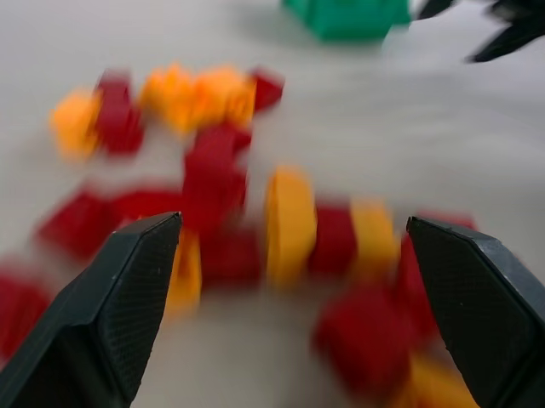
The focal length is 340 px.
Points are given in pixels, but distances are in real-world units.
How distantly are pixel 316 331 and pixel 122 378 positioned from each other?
88 mm

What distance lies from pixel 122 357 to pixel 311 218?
11.3 centimetres

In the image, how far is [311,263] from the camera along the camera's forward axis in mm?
165

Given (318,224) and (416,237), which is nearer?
(416,237)

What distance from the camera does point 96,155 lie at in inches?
8.24

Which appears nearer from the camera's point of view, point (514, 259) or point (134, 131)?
point (514, 259)

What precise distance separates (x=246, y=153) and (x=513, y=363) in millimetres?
184

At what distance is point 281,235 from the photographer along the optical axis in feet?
0.52

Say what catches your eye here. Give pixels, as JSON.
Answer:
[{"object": "teal bin", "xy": [347, 18]}]

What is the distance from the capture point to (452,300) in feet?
0.26

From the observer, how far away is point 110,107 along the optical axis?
0.701ft

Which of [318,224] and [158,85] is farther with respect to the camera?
[158,85]

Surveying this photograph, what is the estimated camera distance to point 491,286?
6.5 centimetres

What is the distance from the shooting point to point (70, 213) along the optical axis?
0.17 metres

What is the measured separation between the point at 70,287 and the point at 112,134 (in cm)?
17.0

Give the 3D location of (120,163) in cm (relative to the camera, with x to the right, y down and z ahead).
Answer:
(-9.4, -2.6, 20.7)

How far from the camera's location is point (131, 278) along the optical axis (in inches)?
2.65

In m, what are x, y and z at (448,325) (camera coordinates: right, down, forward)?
(0.042, 0.029, 0.079)
